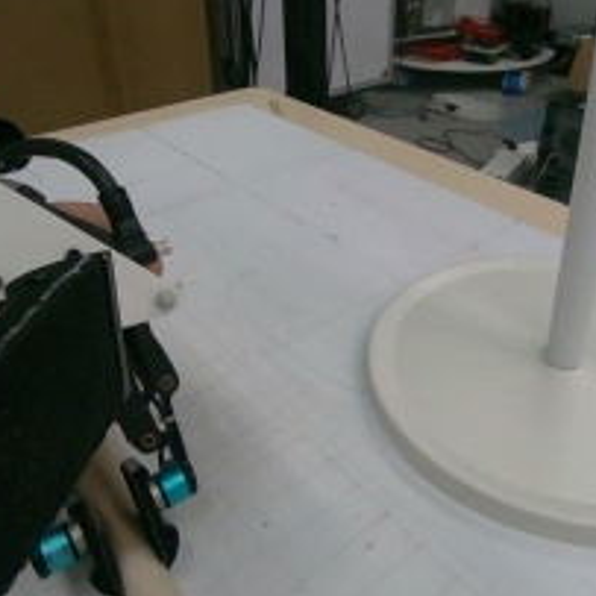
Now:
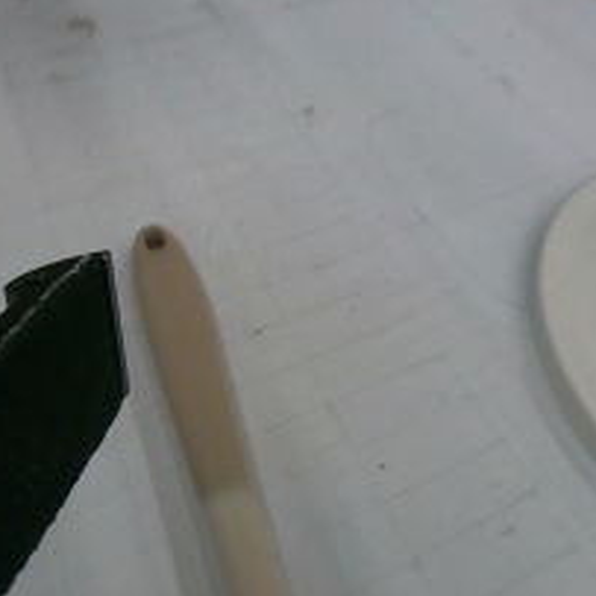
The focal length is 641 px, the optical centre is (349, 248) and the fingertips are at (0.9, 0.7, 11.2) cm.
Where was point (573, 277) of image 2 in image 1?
[395, 358]
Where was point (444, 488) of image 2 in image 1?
[316, 528]
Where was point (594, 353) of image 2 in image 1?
[417, 407]
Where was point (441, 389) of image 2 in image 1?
[306, 459]
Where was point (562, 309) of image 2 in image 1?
[389, 382]
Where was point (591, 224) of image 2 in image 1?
[405, 320]
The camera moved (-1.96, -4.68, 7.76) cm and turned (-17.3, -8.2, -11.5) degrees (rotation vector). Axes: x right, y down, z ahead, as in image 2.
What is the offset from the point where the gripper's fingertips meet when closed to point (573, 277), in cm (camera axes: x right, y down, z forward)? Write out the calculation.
In image 1: (395, 358)
Lens distortion: small
Corrected for the turn = (395, 358) rotated by (17.3, 8.2, 11.5) degrees = (484, 181)
Parallax in y = 181 - 277 = -96 px
Pixels from centre = 181 - 248 = -67 px
Depth = (focal length * move down - pixels from centre * move ahead) / parallax = (641 * (-4.68) - (-67) * 7.76) / (-96) = (-2999.88 - (-519.92)) / (-96) = -2479.96 / (-96) = 25.8 cm
Right of the camera = (x - centre x) * depth / focal length = (573 - 349) * 25.8 / 641 = 9.0 cm
Down from the camera = (y - centre y) * depth / focal length = (277 - 248) * 25.8 / 641 = 1.2 cm
Offset = (right, down, depth) - fingertips = (9.0, 1.2, 25.8) - (0.9, 0.7, 11.2) = (8.1, 0.5, 14.6) cm
Between the fingers? no
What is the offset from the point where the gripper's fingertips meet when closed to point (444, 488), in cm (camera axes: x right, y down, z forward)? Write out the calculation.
In image 1: (316, 528)
Lens distortion: small
Corrected for the turn = (316, 528) rotated by (17.3, 8.2, 11.5) degrees = (375, 317)
Parallax in y = 317 - 488 = -171 px
Pixels from centre = 317 - 248 = 69 px
Depth = (focal length * move down - pixels from centre * move ahead) / parallax = (641 * (-4.68) - 69 * 7.76) / (-171) = (-2999.88 - 535.44) / (-171) = -3535.32 / (-171) = 20.7 cm
Right of the camera = (x - centre x) * depth / focal length = (444 - 349) * 20.7 / 641 = 3.1 cm
Down from the camera = (y - centre y) * depth / focal length = (488 - 248) * 20.7 / 641 = 7.8 cm
Offset = (right, down, depth) - fingertips = (3.1, 7.8, 20.7) - (0.9, 0.7, 11.2) = (2.2, 7.1, 9.5) cm
Between the fingers? no
